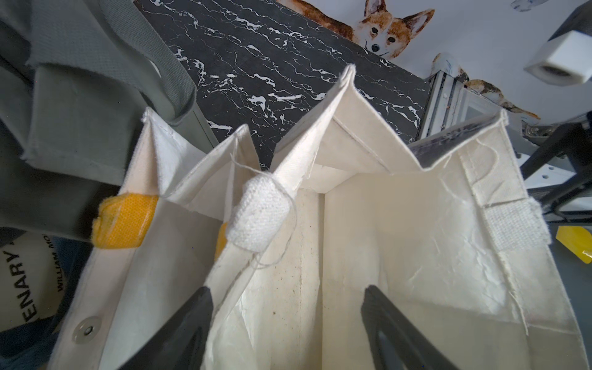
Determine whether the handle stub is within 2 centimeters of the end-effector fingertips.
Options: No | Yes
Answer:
No
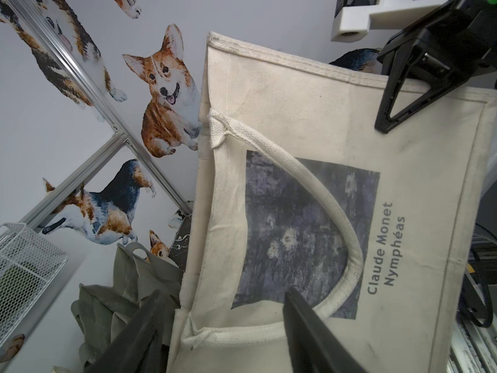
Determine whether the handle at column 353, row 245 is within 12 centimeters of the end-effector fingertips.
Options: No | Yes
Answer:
No
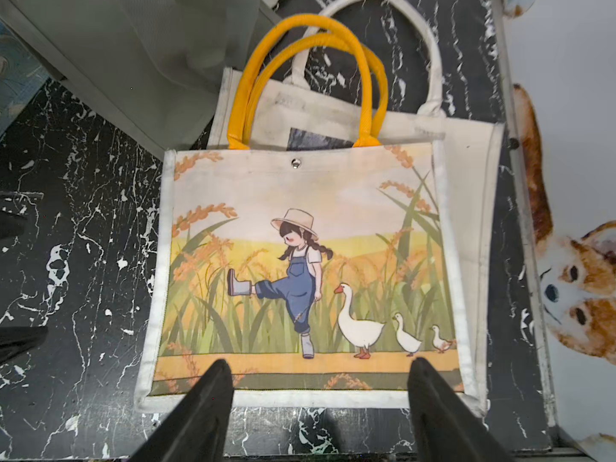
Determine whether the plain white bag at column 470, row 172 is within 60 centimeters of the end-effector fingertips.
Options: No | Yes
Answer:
Yes
